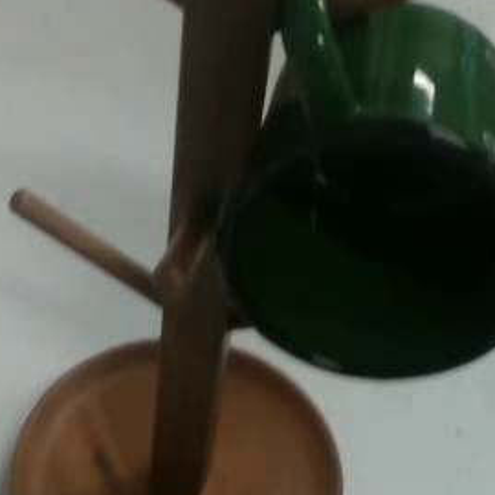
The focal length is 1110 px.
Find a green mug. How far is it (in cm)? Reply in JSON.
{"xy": [384, 233], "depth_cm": 37.8}
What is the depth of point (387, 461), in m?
0.56
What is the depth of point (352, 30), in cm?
30.5
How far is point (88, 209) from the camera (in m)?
0.62
